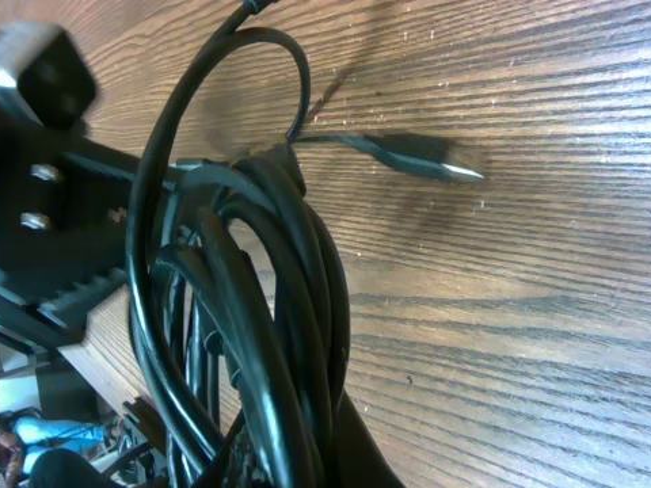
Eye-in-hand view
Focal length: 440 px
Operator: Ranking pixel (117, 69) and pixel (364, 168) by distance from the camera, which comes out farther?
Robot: Pixel (117, 69) is more distant.
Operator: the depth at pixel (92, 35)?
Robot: 0.426 m or so.
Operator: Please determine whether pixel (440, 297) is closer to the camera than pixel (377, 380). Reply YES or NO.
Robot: YES
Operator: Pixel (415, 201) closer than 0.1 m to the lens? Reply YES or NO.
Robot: NO
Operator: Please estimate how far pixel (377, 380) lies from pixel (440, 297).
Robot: The distance is about 0.062 m.
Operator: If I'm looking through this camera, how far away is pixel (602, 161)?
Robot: 0.141 m from the camera.
